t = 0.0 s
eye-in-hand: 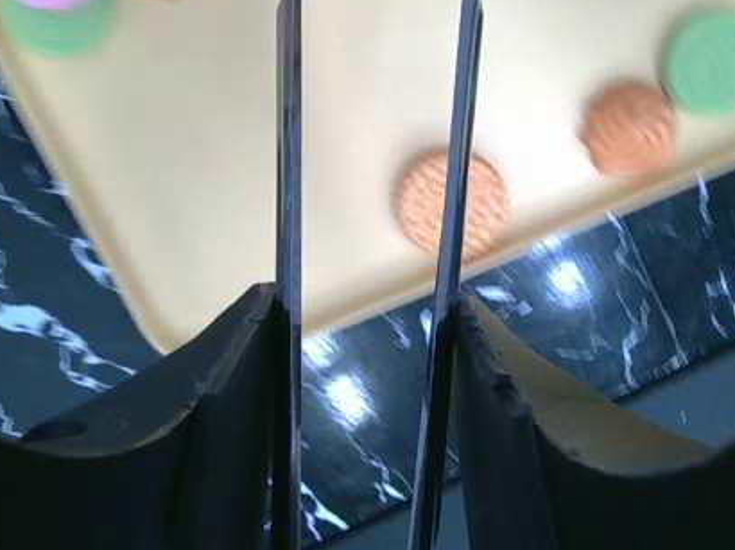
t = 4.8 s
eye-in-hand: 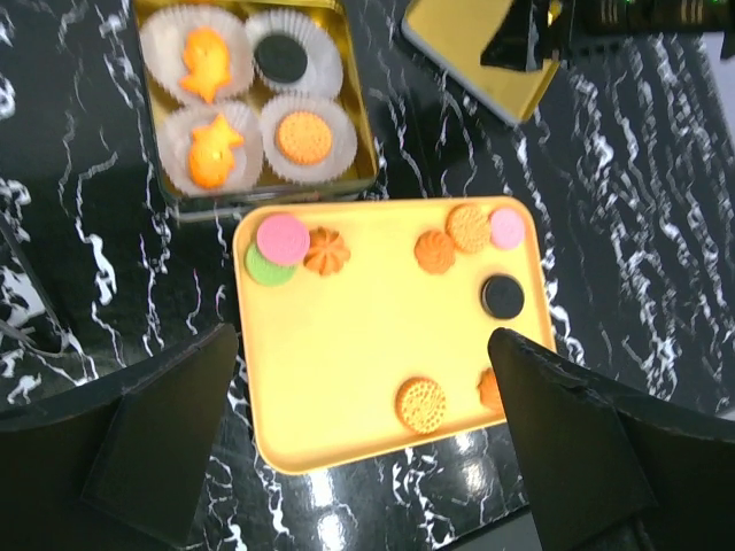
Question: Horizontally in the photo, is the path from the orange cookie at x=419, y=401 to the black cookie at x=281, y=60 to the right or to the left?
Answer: left

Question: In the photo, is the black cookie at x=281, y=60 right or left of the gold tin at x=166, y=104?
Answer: right

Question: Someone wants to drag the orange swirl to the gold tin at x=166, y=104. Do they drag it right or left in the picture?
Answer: left

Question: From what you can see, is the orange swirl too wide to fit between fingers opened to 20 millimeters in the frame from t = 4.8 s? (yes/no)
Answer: yes

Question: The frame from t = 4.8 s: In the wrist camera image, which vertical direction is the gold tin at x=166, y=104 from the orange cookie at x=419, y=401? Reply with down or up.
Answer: up

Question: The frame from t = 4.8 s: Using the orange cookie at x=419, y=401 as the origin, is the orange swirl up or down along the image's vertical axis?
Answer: up

